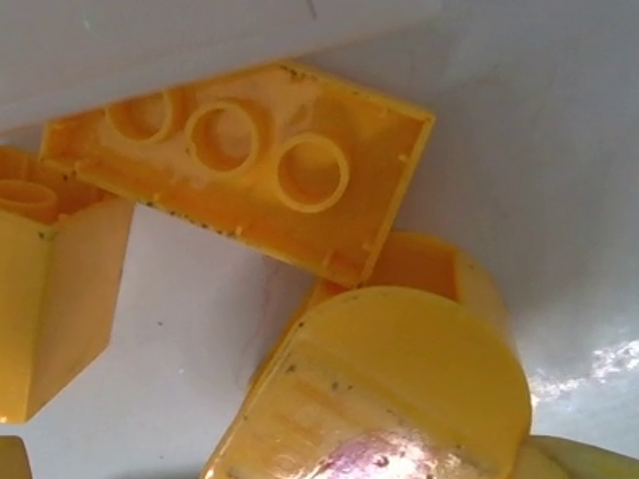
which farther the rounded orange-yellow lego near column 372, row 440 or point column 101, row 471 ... point column 101, row 471
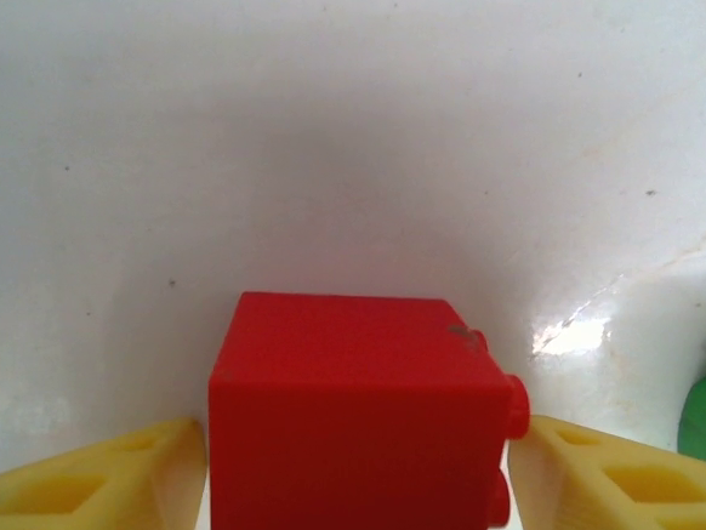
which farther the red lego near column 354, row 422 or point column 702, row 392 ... point column 702, row 392
